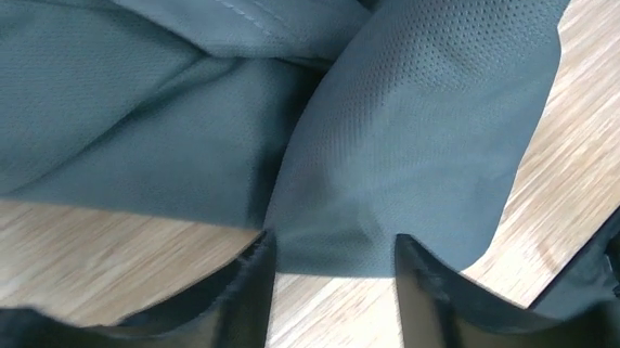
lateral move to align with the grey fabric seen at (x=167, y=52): Left: 4.9 cm
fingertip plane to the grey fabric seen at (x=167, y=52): 2.9 cm
